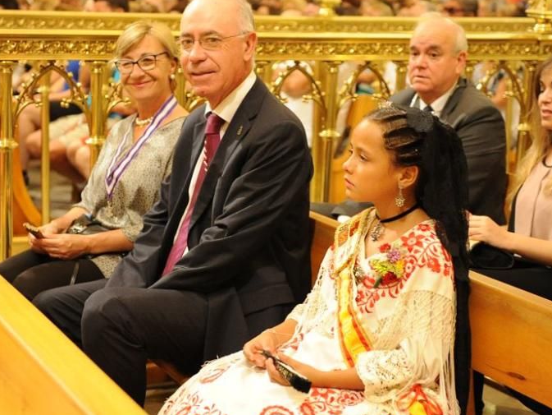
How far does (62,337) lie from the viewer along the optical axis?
1.97 metres

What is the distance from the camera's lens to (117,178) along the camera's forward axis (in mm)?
3585

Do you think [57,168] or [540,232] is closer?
[540,232]

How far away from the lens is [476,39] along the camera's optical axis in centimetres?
469

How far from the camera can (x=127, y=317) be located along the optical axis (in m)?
2.86

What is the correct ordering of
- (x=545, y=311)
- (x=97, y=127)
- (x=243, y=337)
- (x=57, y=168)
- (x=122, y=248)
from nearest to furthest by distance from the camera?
1. (x=545, y=311)
2. (x=243, y=337)
3. (x=122, y=248)
4. (x=97, y=127)
5. (x=57, y=168)

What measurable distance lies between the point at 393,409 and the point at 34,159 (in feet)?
16.3

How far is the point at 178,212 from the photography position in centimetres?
320

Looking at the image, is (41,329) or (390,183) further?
(390,183)

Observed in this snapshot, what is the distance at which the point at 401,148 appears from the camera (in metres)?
2.51

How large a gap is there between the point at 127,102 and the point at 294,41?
0.78 m

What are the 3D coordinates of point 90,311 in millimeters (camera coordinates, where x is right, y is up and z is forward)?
(-523, -291, 2878)

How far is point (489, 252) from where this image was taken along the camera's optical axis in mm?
3350

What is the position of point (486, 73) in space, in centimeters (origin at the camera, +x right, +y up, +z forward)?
(109, 69, 533)

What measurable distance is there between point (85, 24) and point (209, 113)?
2556 mm

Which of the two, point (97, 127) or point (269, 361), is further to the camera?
point (97, 127)

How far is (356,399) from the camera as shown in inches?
95.2

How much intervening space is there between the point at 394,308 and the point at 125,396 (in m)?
0.92

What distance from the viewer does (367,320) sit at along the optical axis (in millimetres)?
2498

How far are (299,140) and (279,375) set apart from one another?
820 mm

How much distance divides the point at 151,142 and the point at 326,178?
1339 millimetres

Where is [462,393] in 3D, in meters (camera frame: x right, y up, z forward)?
(0.46, -0.46, 2.55)

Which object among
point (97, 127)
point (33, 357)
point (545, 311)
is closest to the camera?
point (33, 357)
